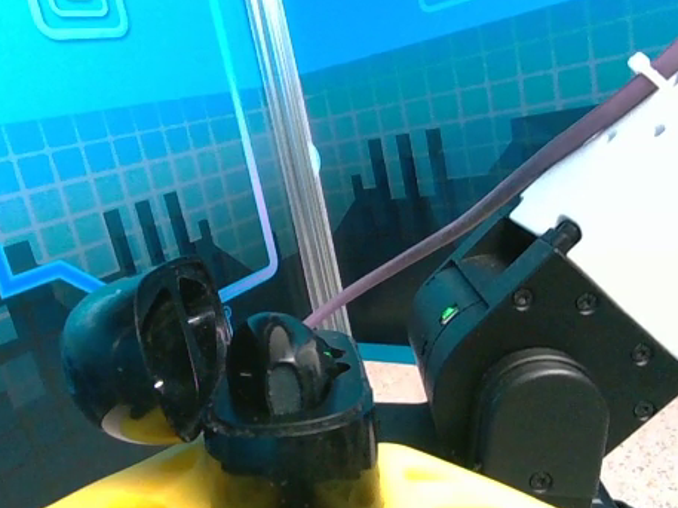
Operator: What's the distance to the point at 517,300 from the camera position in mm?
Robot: Maybe 163 mm.
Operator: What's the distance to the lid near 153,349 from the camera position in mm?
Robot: Maybe 79 mm.
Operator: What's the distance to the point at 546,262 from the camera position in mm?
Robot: Maybe 161 mm.
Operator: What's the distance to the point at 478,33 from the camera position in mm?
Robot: Maybe 677 mm.
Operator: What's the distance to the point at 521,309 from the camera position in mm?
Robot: Maybe 164 mm.
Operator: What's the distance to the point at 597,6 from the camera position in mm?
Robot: Maybe 606 mm.
